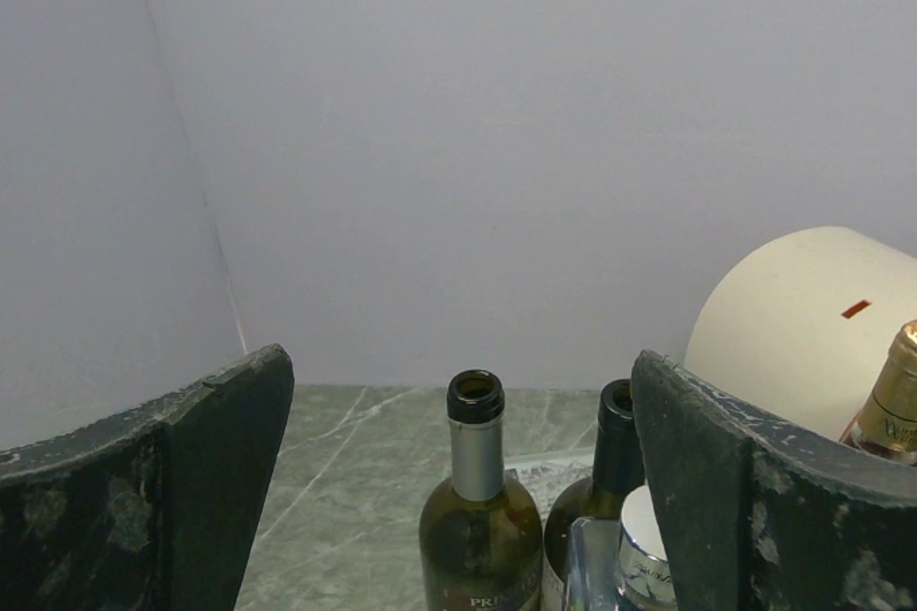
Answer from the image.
If the black cap at 474,401 were slid to the bottle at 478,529, which way would it move in the image, down or up? -> down
Is the black cap at 474,401 over 5.7 centimeters across? (yes/no) -> no
